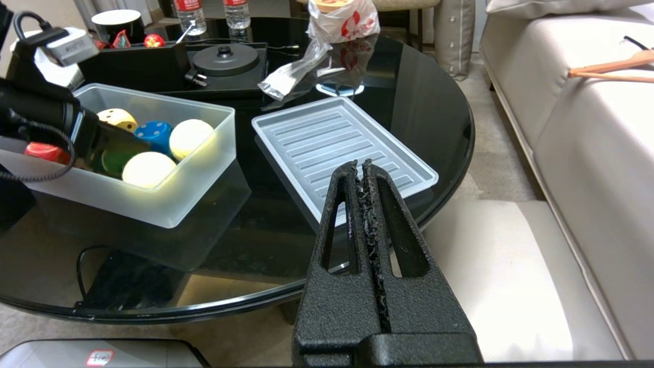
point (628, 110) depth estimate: 0.64 meters.
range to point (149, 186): 0.40 meters.
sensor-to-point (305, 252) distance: 0.39 meters.
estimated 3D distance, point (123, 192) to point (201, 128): 0.13 meters.
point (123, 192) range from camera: 0.38 meters.
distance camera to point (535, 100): 0.95 meters.
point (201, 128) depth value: 0.47 meters.
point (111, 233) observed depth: 0.41 meters.
